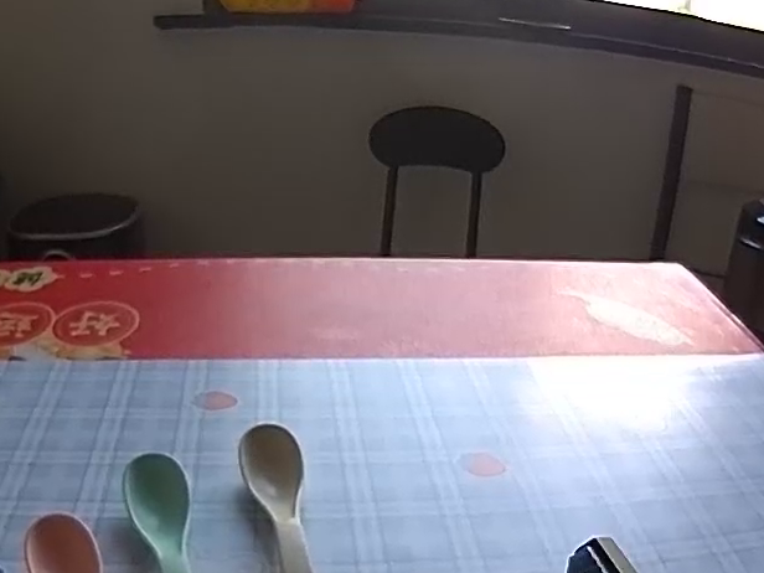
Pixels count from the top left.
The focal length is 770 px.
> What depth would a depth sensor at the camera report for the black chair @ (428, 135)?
Approximately 1317mm.
